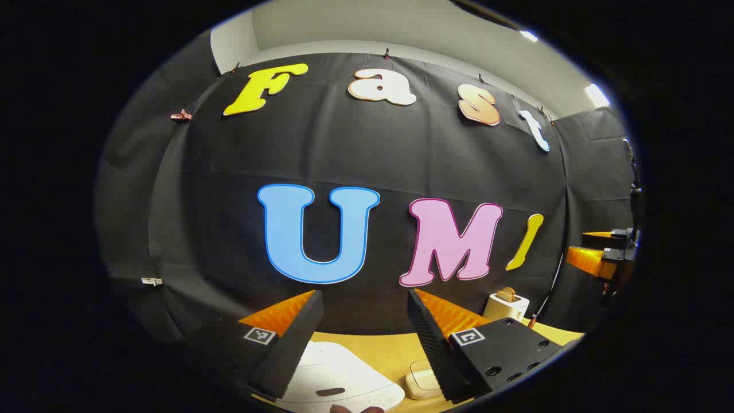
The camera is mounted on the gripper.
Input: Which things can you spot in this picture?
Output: Colourful letters, black cloth, clips, gripper jaws, toaster, ceiling light
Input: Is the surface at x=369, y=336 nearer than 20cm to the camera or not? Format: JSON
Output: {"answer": false}
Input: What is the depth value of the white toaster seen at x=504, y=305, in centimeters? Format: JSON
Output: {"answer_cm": 47.5}
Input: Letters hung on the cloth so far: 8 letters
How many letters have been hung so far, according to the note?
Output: 8 letters
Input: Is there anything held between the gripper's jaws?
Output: No, nothing
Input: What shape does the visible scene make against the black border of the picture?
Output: It makes a rounded oval shape.
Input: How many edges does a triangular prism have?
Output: Nine edges
